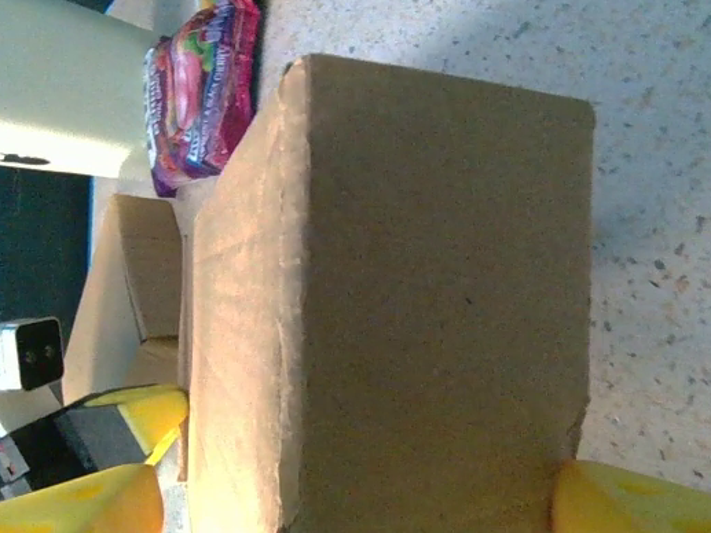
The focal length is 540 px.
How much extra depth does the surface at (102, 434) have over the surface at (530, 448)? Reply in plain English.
The distance from the camera to the surface at (102, 434) minus the distance to the surface at (530, 448) comes out to 8.5 inches.
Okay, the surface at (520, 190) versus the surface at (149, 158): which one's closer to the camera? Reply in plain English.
Out of the surface at (520, 190) and the surface at (149, 158), closest to the camera is the surface at (520, 190).
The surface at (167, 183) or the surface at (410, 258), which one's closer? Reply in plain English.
Measured from the camera, the closer of the surface at (410, 258) and the surface at (167, 183) is the surface at (410, 258).
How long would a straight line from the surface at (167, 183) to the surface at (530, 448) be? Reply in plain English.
Measured point to point, the surface at (167, 183) and the surface at (530, 448) are 16.3 inches apart.
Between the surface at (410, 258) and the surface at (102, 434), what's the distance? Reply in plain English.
Taking depth into account, the surface at (410, 258) and the surface at (102, 434) are 11.5 inches apart.
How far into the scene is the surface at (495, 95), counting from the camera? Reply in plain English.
The camera sees the surface at (495, 95) at a depth of 3.3 inches.
